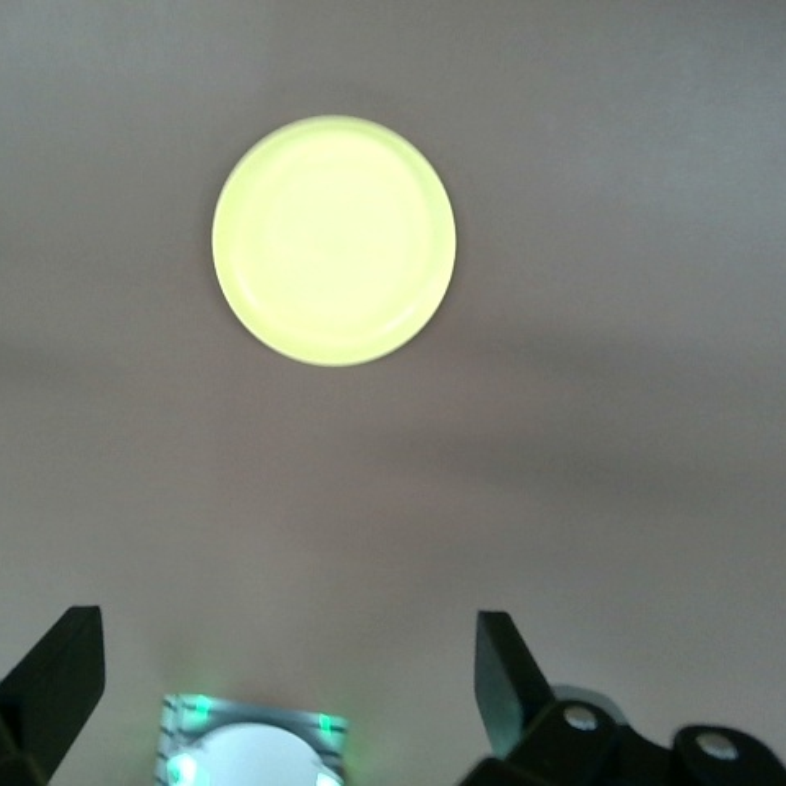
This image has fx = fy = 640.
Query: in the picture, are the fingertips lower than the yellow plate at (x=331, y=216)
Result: yes
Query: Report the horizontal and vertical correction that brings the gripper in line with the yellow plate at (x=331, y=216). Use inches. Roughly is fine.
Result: right 0 and up 6
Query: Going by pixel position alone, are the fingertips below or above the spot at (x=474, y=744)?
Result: above
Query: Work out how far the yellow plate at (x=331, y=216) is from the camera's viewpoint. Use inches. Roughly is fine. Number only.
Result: 19
